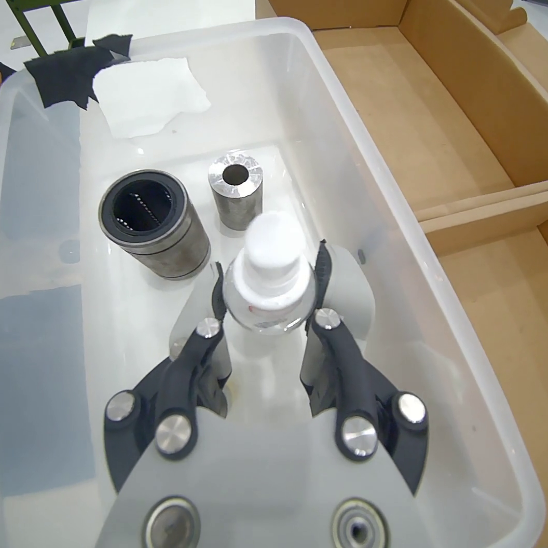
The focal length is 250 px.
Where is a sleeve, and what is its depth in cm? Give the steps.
Position in the image: (237, 195)
Edges: (214, 198), (262, 183)
Span in pixels = sqrt((262 - 214)^2 + (198 - 183)^2) = 50 px
Physical span ≈ 3.4 cm
Distance from the camera = focal length * physical span / span in pixels = 250 * 3.4 / 50 = 17.0 cm
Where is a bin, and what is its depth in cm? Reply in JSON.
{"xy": [358, 140], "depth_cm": 12.8}
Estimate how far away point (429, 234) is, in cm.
14.9
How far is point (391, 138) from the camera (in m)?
0.250
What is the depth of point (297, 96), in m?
0.183
